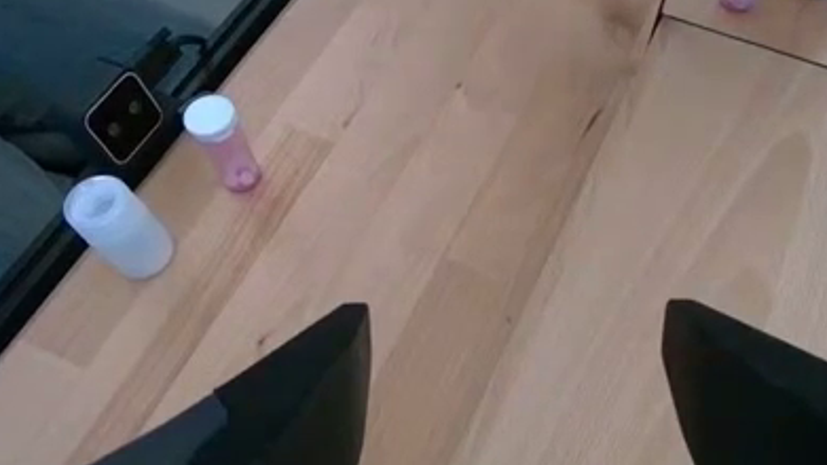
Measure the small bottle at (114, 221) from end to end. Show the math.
True span ≈ 6.5 cm
Endpoints: (77, 184), (162, 270)
Span in the image = √((162 − 77)² + (270 − 184)²) = 121 px
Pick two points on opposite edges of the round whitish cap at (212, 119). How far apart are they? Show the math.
True span ≈ 2.8 cm
Endpoints: (185, 119), (237, 119)
Span in the image = 237 − 185 = 52 px
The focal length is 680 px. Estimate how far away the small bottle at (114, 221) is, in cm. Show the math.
Distance from the camera = focal length × true span ÷ span in the image = 680 × 6.5 ÷ 121 = 36.5 cm
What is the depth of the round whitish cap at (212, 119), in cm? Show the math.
Distance from the camera = focal length × true span ÷ span in the image = 680 × 2.8 ÷ 52 = 36.6 cm
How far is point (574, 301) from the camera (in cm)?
32.0
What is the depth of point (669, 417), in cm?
29.2
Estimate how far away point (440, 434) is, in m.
0.334
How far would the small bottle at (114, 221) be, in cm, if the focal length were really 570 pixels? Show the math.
Distance from the camera = focal length × true span ÷ span in the image = 570 × 6.5 ÷ 121 = 30.6 cm
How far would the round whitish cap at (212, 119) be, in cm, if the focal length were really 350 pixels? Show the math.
Distance from the camera = focal length × true span ÷ span in the image = 350 × 2.8 ÷ 52 = 18.8 cm
